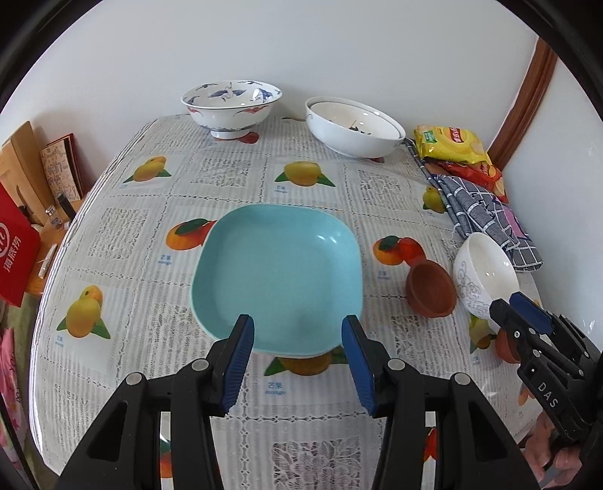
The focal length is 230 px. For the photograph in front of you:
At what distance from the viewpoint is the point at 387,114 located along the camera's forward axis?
0.456 meters

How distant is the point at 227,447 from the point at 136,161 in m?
0.430

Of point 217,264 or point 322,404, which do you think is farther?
point 217,264

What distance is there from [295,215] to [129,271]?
0.641 ft

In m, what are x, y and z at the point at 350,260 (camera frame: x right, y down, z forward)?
(0.050, -0.002, 0.217)

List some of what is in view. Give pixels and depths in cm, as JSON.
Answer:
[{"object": "blue plate", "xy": [277, 279], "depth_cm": 22.4}, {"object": "fruit-print table", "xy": [234, 177], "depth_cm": 30.5}]

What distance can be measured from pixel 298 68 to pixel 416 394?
1.806 feet

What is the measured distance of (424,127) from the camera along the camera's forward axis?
1.374 ft

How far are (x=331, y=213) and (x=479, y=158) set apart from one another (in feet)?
1.309

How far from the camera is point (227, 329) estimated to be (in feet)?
0.596

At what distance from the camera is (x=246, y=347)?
100mm

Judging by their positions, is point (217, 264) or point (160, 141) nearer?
point (217, 264)

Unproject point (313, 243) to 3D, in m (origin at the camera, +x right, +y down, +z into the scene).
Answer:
(0.017, -0.020, 0.244)

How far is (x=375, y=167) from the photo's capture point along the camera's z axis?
0.367 m

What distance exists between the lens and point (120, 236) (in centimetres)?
22.7

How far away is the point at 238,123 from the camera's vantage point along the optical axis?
31.8 centimetres

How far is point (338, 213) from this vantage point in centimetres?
29.9

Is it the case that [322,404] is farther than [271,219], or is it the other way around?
[271,219]
